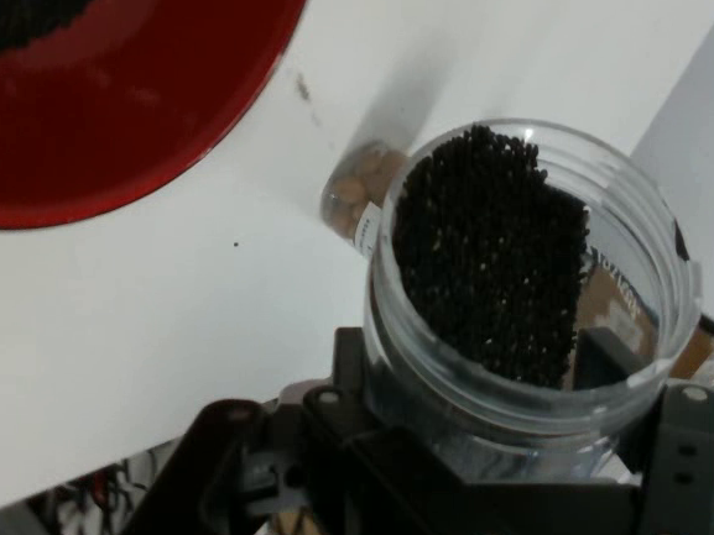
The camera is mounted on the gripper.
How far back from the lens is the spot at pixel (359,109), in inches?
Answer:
16.3 inches
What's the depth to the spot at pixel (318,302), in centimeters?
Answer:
50.8 centimeters
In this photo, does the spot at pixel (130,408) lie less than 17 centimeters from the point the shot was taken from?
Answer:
no
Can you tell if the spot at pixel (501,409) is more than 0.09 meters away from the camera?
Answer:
yes
